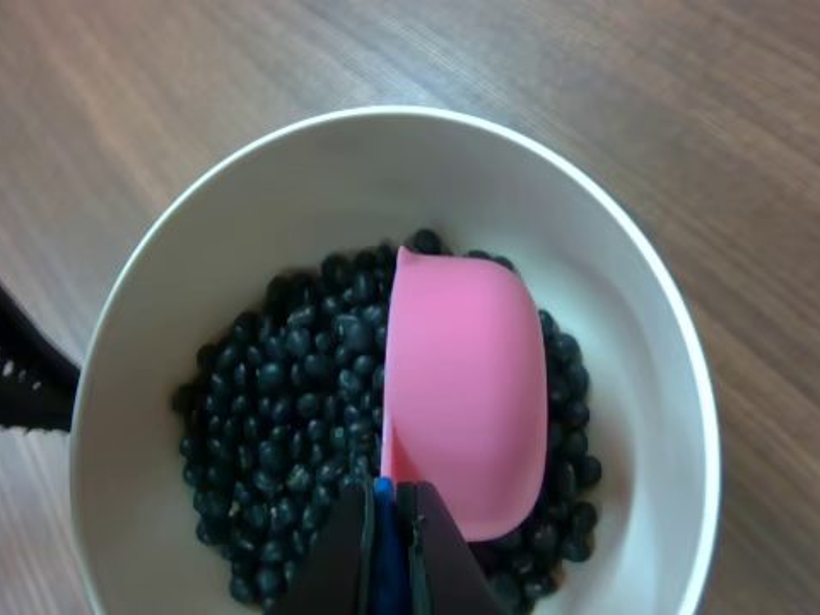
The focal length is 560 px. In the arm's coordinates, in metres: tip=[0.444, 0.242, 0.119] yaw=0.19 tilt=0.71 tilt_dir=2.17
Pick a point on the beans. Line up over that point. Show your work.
Beans: pixel (277, 446)
Spot straight below the gripper: (391, 509)
Gap right in the picture ≈ -0.061 m
Gap up in the picture ≈ 0.007 m
Picture right, in the arm's axes = (cos(yaw), sin(yaw)) = (cos(0.19), sin(0.19)) = (0.982, 0.189)
Picture up, in the arm's axes = (-sin(yaw), cos(yaw)) = (-0.189, 0.982)
Move = gap right · picture right + gap up · picture up = -0.061 · (0.982, 0.189) + 0.007 · (-0.189, 0.982) = (-0.061, -0.005) m
New position = tip + move = (0.444, 0.242) + (-0.061, -0.005) = (0.383, 0.237) m
Distance to move = √((-0.061)² + (-0.005)²) = 0.061 m
Lined up to begin with (within 0.02 m)? 0.061 ≥ 0.02, so no
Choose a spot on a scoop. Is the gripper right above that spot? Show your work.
Scoop: pixel (467, 393)
Spot straight below the gripper: (391, 509)
Gap right in the picture ≈ 0.007 m
Gap up in the picture ≈ 0.021 m
Picture right, in the arm's axes = (cos(yaw), sin(yaw)) = (cos(0.19), sin(0.19)) = (0.982, 0.189)
Picture up, in the arm's axes = (-sin(yaw), cos(yaw)) = (-0.189, 0.982)
Move = gap right · picture right + gap up · picture up = 0.007 · (0.982, 0.189) + 0.021 · (-0.189, 0.982) = (0.003, 0.022) m
New position = tip + move = (0.444, 0.242) + (0.003, 0.022) = (0.447, 0.264) m
Distance to move = √(0.003² + 0.022²) = 0.022 m
Lined up (within 0.02 m)? 0.022 ≥ 0.02, so no
